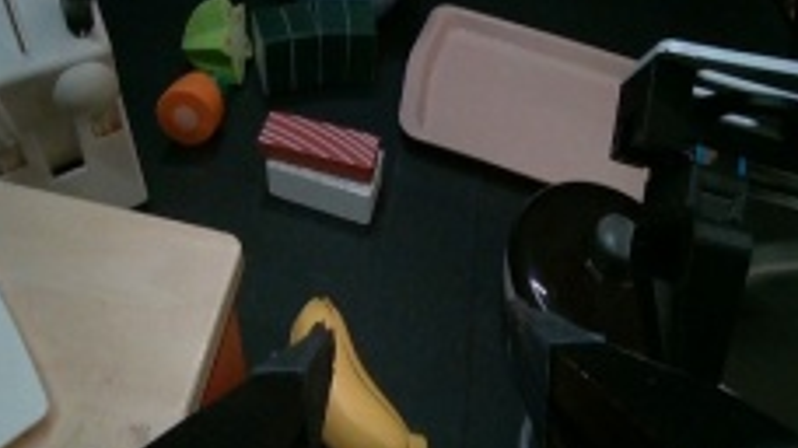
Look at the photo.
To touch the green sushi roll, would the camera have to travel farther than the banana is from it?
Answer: Yes.
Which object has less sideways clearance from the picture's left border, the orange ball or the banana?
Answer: The orange ball.
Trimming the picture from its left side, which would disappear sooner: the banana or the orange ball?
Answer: The orange ball.
